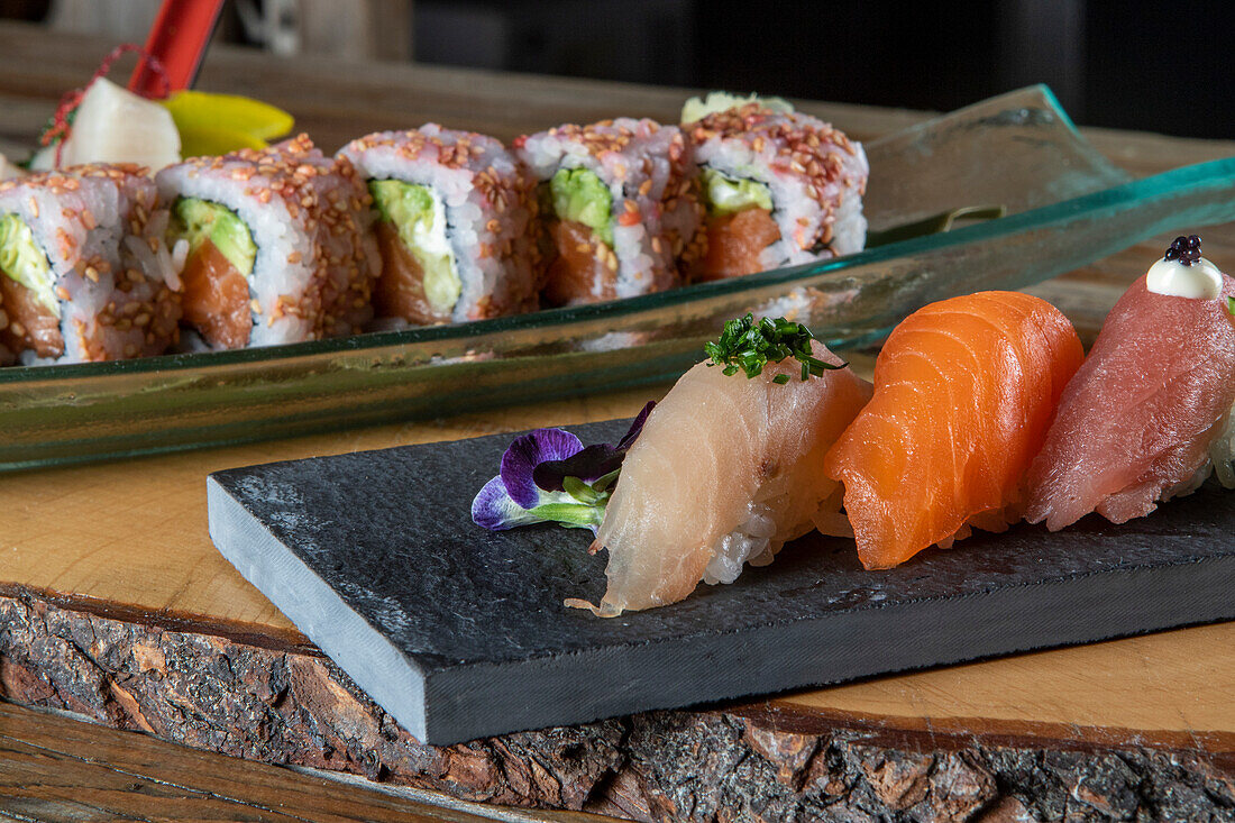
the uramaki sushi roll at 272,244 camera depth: 0.404 m.
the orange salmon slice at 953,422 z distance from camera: 0.315 m.
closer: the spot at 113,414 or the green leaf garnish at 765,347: The green leaf garnish at 765,347.
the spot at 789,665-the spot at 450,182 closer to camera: The spot at 789,665.
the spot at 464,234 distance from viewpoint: 0.419 m.
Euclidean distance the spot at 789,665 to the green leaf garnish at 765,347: 0.047 m.
